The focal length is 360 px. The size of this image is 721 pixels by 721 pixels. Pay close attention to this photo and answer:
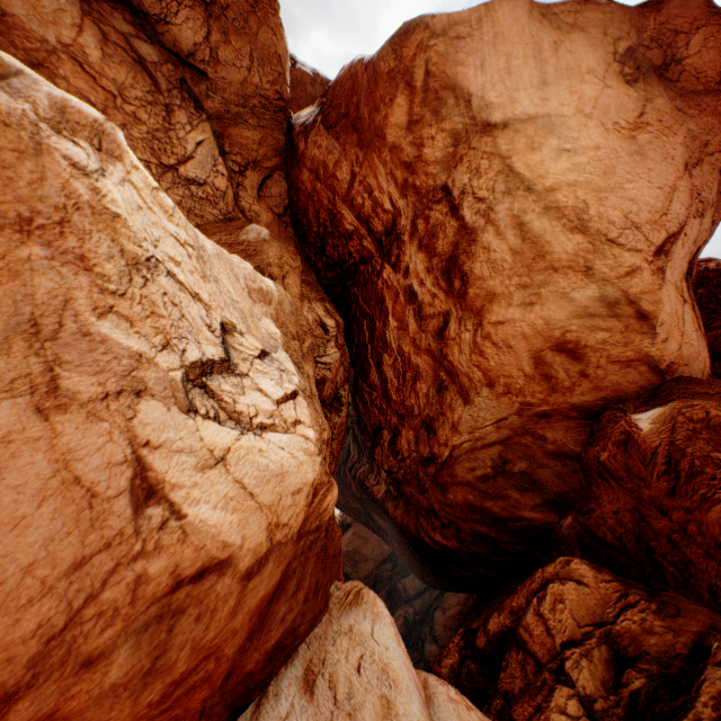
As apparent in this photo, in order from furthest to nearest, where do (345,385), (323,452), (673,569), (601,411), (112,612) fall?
(345,385)
(601,411)
(673,569)
(323,452)
(112,612)

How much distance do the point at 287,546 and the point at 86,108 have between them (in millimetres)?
7018

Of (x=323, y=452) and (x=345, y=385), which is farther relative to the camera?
(x=345, y=385)

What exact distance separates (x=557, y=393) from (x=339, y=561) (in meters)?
9.30

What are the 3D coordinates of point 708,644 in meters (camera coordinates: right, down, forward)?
(8.47, 6.94, 8.79)

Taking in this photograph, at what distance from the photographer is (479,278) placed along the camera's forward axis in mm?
12398

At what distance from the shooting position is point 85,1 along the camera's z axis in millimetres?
11945

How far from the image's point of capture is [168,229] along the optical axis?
636 cm

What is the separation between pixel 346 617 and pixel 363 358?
12.2m

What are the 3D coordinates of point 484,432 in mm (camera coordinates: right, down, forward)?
(4702, 2702, 13617)

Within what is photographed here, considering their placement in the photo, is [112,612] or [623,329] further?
[623,329]

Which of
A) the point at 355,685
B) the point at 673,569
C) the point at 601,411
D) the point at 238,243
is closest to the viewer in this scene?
the point at 355,685

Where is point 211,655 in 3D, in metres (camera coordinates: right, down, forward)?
(-2.10, 4.14, 5.07)

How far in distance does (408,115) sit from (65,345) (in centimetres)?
1360

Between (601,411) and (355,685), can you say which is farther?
(601,411)

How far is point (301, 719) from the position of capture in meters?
5.57

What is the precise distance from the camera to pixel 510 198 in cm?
1161

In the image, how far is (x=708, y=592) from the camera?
1016cm

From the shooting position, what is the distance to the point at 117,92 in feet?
38.9

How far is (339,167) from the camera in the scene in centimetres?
1647

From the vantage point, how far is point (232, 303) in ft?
25.7

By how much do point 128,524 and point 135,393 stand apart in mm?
1551

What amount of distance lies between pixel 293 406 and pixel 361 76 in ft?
47.3
